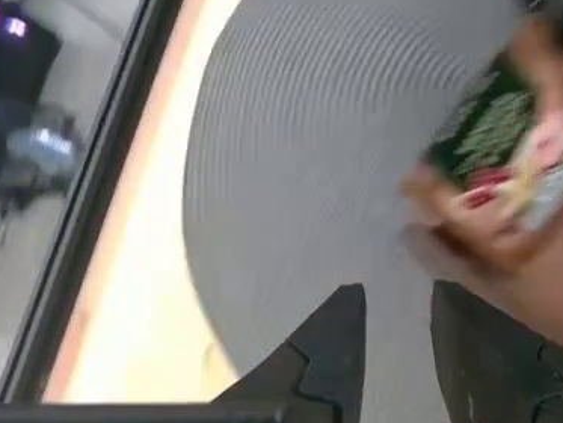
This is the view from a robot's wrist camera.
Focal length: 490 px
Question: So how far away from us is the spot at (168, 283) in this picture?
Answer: 29.7 centimetres

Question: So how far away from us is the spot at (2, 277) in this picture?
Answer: 205.4 centimetres

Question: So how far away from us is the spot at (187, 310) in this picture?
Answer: 28.4 centimetres

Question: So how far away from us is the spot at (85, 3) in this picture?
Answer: 221.1 centimetres

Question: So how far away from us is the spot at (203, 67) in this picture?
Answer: 33.0 centimetres

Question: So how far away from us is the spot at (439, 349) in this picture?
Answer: 9.4 centimetres

